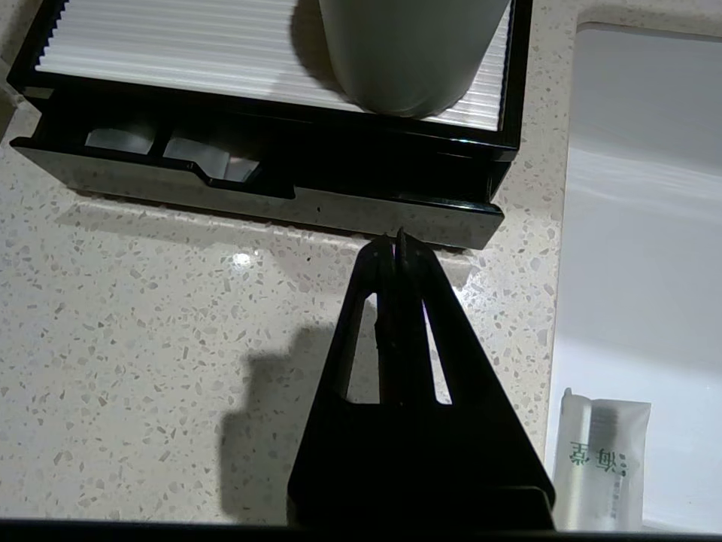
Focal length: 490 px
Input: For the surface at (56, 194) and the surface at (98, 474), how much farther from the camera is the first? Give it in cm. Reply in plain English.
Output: About 4.3 cm.
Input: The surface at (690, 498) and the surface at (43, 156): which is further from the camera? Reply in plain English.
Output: The surface at (690, 498) is more distant.
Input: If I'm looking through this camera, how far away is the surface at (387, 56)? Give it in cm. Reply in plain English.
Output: Roughly 15.9 cm from the viewpoint.
